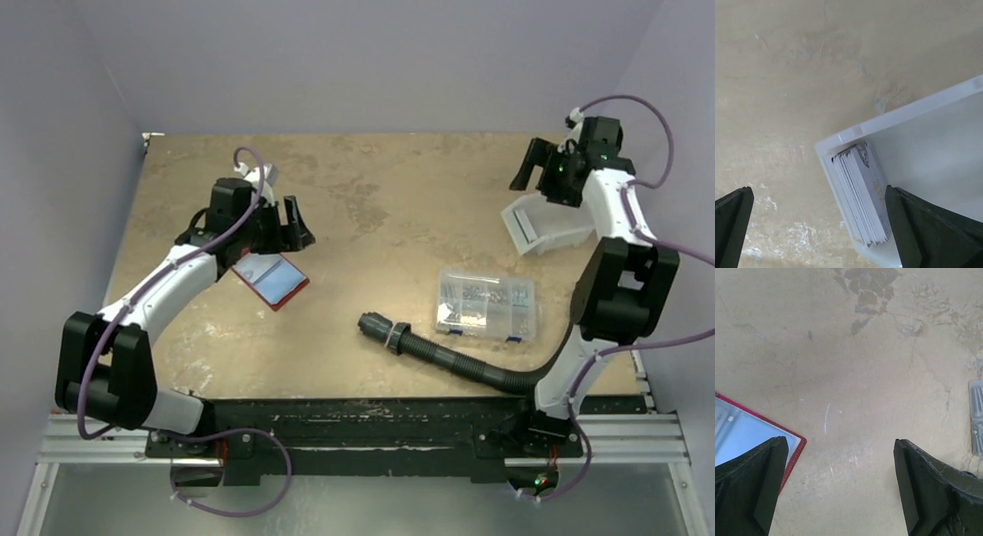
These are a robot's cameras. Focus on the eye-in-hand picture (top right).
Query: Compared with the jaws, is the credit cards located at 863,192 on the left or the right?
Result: right
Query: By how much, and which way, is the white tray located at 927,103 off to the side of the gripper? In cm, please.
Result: right by 10.9 cm
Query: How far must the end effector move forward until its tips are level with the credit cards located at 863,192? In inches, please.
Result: 1.1 in
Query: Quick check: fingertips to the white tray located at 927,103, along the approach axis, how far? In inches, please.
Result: 4.3 in
